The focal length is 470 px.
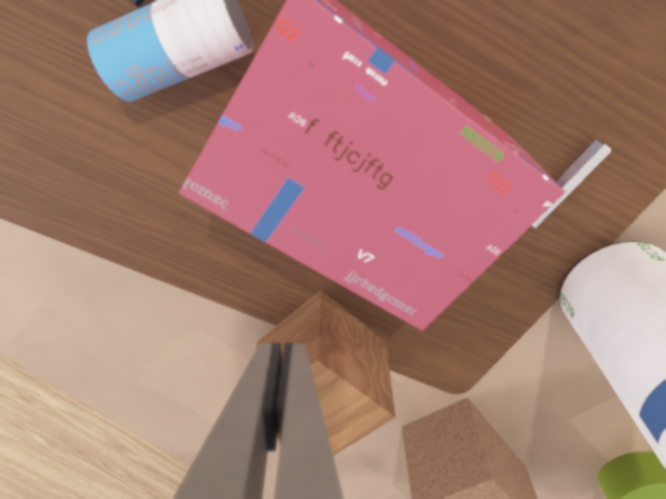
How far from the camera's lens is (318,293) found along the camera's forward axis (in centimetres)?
23.9

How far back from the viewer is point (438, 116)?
0.134 m

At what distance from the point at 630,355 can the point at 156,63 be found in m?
0.204

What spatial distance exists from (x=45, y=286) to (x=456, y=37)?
0.228 metres

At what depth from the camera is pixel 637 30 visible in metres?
0.176

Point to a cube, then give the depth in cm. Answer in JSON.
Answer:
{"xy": [341, 368], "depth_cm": 20.7}

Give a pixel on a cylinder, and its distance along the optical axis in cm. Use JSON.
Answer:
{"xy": [634, 477], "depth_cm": 29.8}

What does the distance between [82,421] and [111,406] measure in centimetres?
140.9

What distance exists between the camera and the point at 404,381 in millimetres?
277

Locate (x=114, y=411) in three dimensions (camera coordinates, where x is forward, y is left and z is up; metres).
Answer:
(0.292, 0.136, -0.101)

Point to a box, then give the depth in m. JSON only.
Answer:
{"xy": [366, 165], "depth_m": 0.141}

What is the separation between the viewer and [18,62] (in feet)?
0.601

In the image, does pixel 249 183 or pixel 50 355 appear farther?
pixel 50 355

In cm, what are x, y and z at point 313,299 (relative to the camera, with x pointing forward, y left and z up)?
(23.9, 1.0, -2.6)

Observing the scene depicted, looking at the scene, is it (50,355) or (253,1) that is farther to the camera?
(50,355)

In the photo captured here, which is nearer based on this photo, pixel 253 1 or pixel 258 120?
pixel 258 120

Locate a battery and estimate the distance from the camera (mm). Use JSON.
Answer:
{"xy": [168, 44], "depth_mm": 155}

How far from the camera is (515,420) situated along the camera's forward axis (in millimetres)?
295

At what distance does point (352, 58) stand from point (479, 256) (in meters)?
0.076

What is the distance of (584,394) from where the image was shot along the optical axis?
0.925ft

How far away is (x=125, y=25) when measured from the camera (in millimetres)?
156
